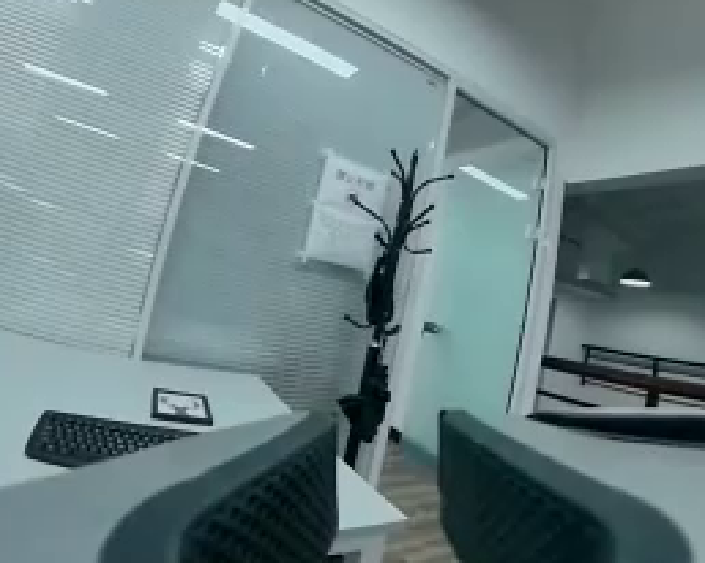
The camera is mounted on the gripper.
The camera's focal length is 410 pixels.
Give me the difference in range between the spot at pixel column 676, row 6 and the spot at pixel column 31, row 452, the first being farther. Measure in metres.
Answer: approx. 1.09 meters
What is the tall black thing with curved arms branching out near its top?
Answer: A coat rack
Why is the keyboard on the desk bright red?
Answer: The keyboard isn't red; it's black.
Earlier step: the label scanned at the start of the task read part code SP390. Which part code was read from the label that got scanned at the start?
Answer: SP390
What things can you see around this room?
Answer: I can see a desk with a keyboard and a small dark-framed item, a coat rack, papers on a glass partition, a glass door, a hanging lamp and railings.
